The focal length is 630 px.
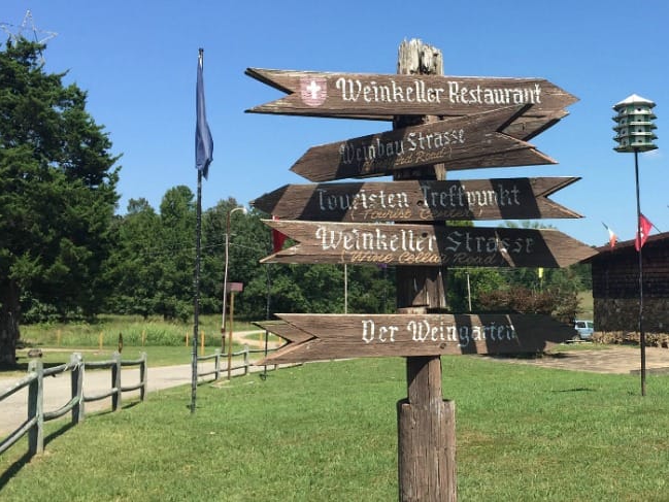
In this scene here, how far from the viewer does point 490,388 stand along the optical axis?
13776 mm

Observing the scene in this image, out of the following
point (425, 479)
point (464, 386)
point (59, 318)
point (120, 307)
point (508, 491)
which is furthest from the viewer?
point (120, 307)

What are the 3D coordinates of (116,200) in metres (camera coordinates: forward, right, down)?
(25.01, -8.60, -2.00)

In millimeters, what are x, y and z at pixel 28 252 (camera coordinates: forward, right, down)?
(21195, -10256, 34)

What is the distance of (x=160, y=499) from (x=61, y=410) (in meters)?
3.86

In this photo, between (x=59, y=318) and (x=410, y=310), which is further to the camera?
(x=59, y=318)

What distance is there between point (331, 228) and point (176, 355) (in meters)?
28.9

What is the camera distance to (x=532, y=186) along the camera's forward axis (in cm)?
386

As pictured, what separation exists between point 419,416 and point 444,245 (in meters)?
1.04

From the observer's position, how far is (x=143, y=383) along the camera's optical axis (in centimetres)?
1307

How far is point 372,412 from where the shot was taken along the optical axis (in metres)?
10.2

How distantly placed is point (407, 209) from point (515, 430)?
5560mm

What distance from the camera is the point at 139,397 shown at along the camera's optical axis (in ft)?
44.7

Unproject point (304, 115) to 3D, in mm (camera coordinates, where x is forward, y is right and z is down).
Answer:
(3873, -183, -826)

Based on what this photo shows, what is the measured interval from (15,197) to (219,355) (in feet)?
31.0

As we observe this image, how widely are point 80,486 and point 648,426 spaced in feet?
23.0

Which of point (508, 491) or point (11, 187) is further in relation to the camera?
point (11, 187)

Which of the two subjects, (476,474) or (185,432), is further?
(185,432)

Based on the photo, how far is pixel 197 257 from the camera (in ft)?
39.4

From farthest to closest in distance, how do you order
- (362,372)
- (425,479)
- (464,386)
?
(362,372), (464,386), (425,479)

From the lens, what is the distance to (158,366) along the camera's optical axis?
79.7 feet

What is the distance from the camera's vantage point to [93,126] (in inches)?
959

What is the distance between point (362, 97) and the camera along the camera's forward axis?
3897 mm
